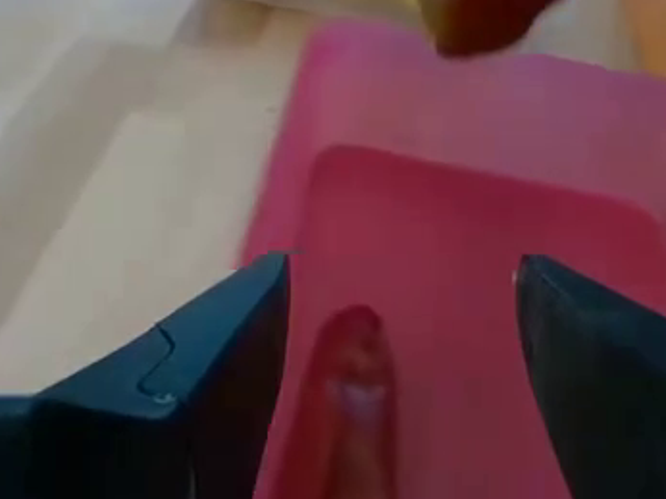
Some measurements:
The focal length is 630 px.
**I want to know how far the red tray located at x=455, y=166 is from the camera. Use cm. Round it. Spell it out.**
Thirty-one centimetres

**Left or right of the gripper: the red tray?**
Right

